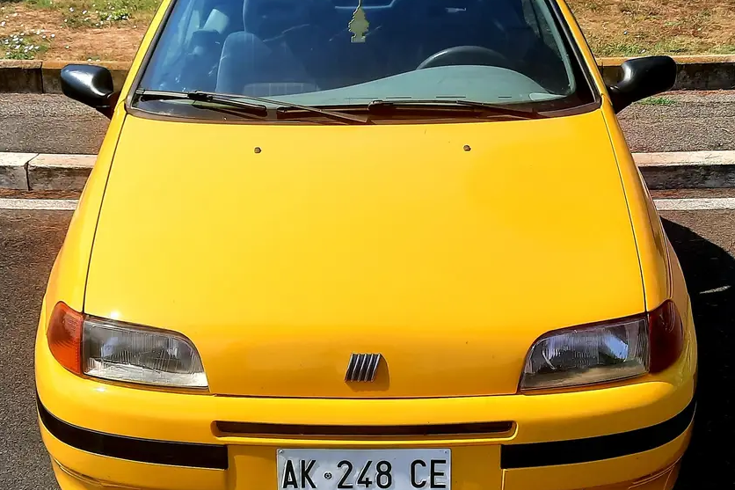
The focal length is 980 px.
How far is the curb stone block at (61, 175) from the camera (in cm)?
571.1
